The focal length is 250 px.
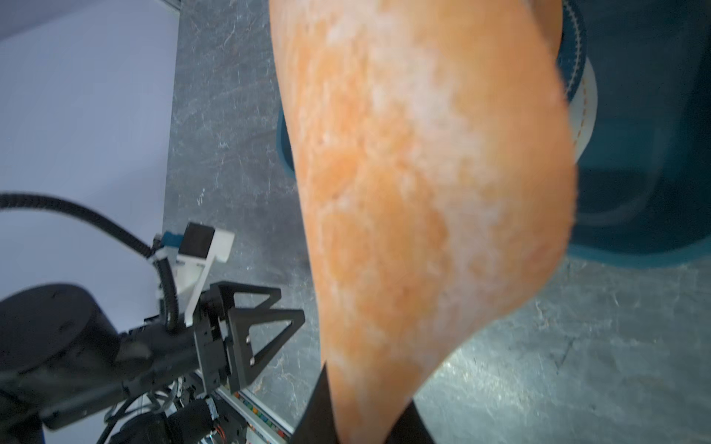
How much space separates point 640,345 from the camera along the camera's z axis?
7.46 inches

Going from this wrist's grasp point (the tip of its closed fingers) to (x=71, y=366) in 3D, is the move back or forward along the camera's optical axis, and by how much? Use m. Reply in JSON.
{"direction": "forward", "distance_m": 0.063}

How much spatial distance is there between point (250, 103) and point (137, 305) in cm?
55.6

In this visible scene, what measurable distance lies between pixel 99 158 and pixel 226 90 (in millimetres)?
310

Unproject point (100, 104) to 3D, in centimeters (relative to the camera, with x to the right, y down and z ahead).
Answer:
(-50.3, -20.9, 49.0)

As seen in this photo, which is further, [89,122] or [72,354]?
[89,122]

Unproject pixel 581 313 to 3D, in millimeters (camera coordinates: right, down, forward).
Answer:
(188, 75, 207)

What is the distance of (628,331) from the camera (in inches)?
7.58

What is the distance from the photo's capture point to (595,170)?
0.201 meters

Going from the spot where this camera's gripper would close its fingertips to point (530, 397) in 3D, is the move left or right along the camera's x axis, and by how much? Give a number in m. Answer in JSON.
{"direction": "right", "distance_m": 0.158}

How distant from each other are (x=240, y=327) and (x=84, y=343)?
98 mm

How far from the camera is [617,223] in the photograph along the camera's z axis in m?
0.188

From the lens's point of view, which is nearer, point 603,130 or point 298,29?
point 298,29

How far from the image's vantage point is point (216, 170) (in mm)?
468

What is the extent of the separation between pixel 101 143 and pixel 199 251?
1.587 ft

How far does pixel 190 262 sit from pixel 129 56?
0.535 metres

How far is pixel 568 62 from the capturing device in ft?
0.664

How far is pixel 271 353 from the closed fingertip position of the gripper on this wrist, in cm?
18.2

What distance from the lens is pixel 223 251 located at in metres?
0.248

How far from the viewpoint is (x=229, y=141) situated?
1.459 ft

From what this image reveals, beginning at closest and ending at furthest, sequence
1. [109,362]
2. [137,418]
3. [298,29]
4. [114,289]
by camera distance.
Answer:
[298,29], [109,362], [137,418], [114,289]

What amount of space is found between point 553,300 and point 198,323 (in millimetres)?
321

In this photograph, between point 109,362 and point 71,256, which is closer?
point 109,362

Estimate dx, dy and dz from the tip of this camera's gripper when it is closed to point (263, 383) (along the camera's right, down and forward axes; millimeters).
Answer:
(-152, 204, 314)

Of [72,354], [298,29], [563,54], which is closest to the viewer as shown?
[298,29]

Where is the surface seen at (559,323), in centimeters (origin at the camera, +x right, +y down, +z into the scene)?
(17.6, 8.5, 21.4)

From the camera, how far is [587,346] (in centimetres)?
20.5
